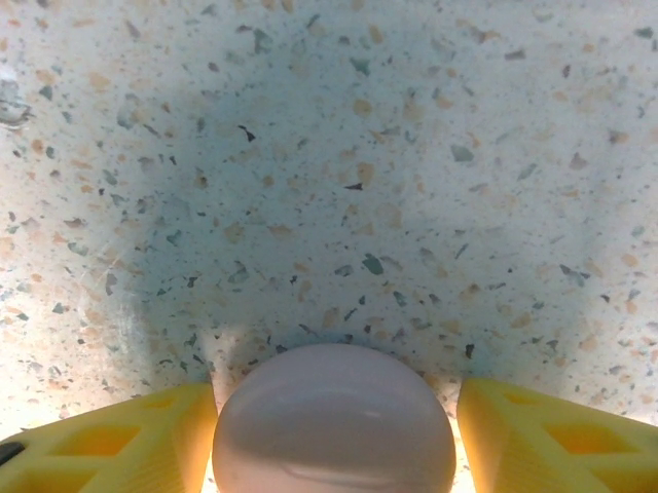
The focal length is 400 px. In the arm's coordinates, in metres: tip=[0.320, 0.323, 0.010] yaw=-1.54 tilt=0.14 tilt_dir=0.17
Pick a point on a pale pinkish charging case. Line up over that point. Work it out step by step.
Pale pinkish charging case: pixel (335, 427)
Where the gripper would land: (336, 399)
Offset right in the image ≈ -0.001 m
Offset up in the image ≈ 0.007 m (measured parallel to the ground, though from here the point appears below the landing spot)
Image right, in the arm's axes = (cos(yaw), sin(yaw)) = (cos(-1.54), sin(-1.54)) = (0.031, -1.000)
Image up, in the arm's axes = (-sin(yaw), cos(yaw)) = (1.000, 0.031)
Move = offset right · image right + offset up · image up = -0.001 · (0.031, -1.000) + 0.007 · (1.000, 0.031) = (0.007, 0.001) m
Target = tip + move = (0.320, 0.323) + (0.007, 0.001) = (0.327, 0.324) m
Length of the move = √(0.007² + 0.001²) = 0.007 m
Lined up before the move (within 0.02 m)? 0.007 < 0.02, so yes
